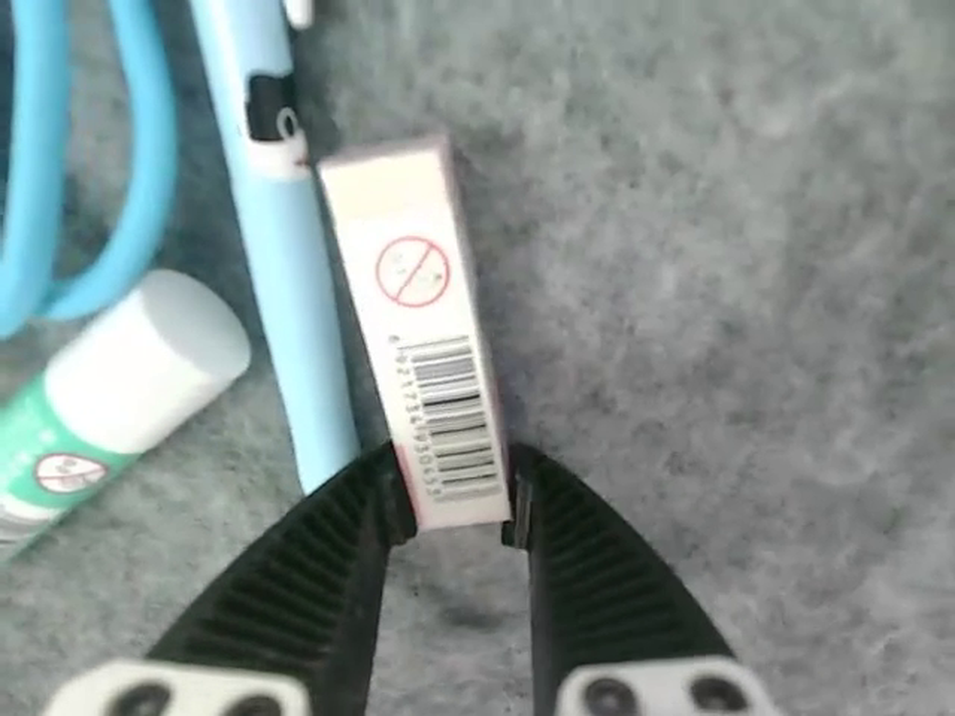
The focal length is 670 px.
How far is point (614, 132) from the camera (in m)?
0.098
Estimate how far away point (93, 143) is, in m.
0.101
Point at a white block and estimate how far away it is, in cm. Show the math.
Pixel: (426, 375)
Edges: (367, 349), (479, 326)
Size in the image = √((479 - 367)² + (349 - 326)²) = 114 px
True size ≈ 1.7 cm
Depth = focal length × true size / size in the image = 670 × 1.7 / 114 = 10.0 cm
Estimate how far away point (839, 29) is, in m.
0.092
